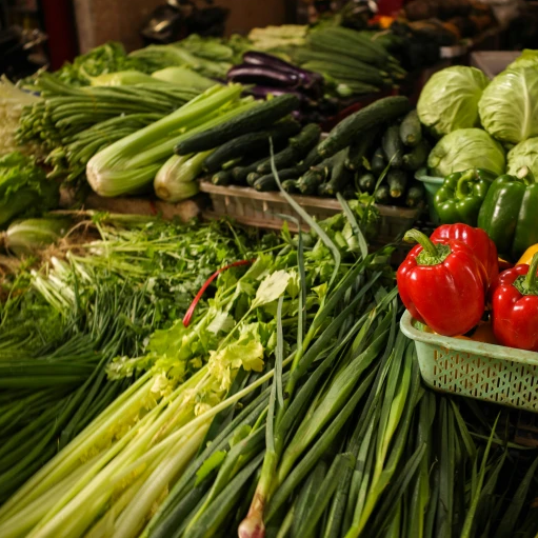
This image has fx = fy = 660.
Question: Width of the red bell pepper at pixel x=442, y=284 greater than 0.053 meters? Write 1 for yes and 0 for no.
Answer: 1

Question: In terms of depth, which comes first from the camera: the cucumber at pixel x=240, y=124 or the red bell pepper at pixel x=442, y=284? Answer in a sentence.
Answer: Between the red bell pepper at pixel x=442, y=284 and the cucumber at pixel x=240, y=124, the nearer to the camera turns out to be the red bell pepper.

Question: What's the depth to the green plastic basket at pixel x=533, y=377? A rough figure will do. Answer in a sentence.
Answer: The distance from the camera to the green plastic basket at pixel x=533, y=377 comes out to 0.67 meters.

